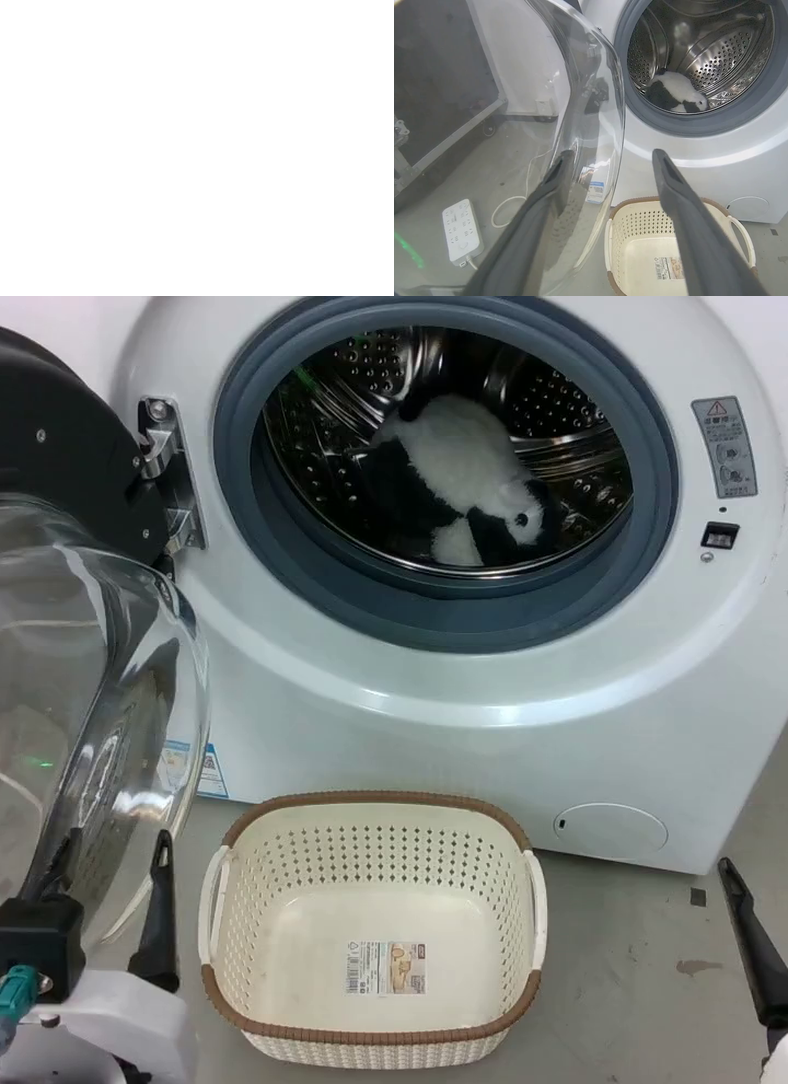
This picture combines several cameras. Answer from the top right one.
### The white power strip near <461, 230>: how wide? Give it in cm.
Somewhere near 11.1 centimetres.

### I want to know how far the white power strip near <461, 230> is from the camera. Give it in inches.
The depth is 25.3 inches.

